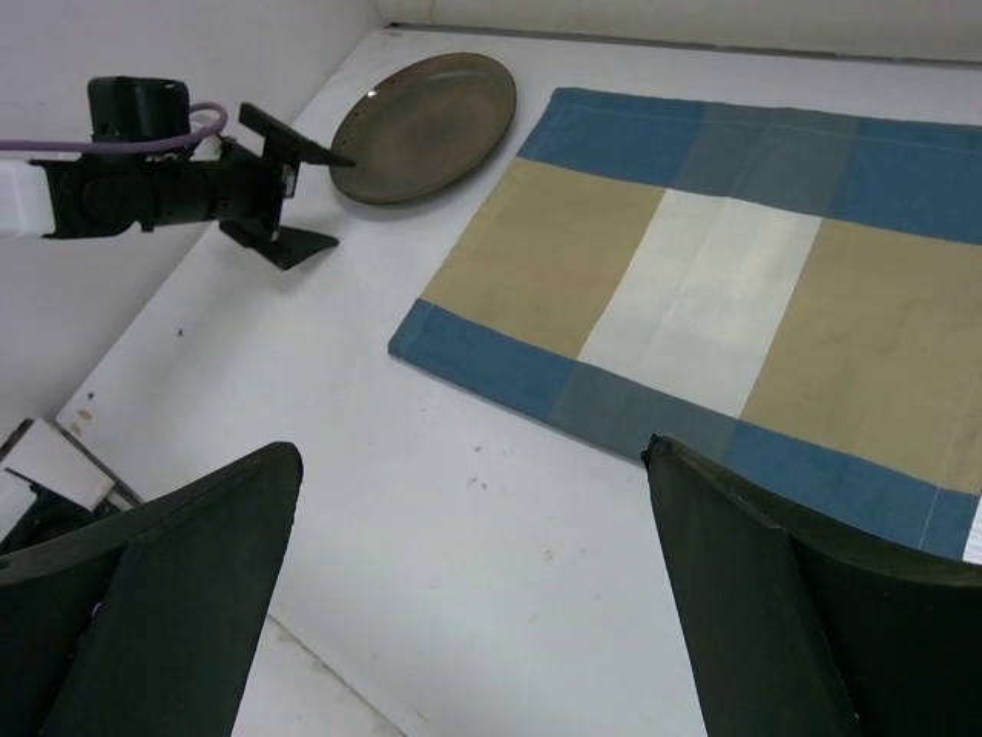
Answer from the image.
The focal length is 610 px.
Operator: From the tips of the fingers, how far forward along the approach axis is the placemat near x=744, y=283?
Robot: 28.9 centimetres
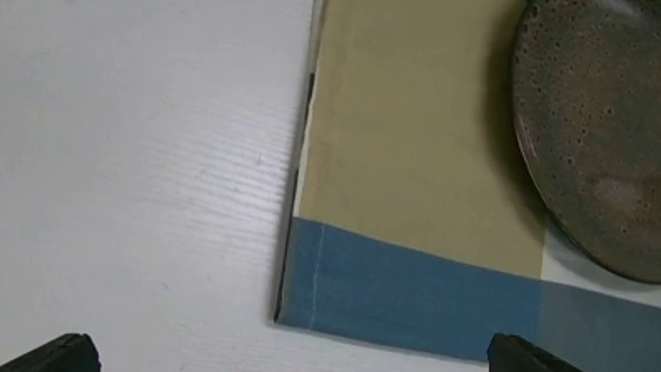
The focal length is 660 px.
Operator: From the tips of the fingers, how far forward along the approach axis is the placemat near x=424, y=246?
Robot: 19.0 centimetres
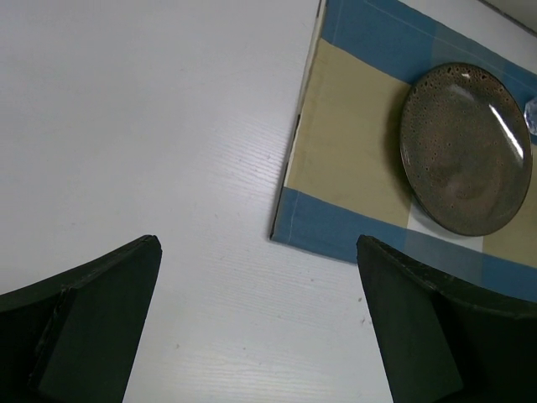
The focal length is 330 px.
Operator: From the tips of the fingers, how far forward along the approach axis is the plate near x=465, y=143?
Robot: 27.9 centimetres
